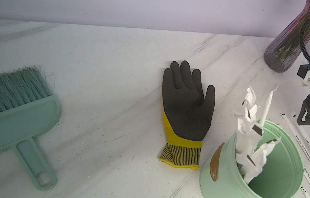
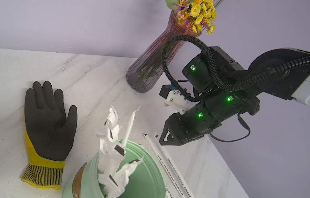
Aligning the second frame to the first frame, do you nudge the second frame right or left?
right
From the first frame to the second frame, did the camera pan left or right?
right
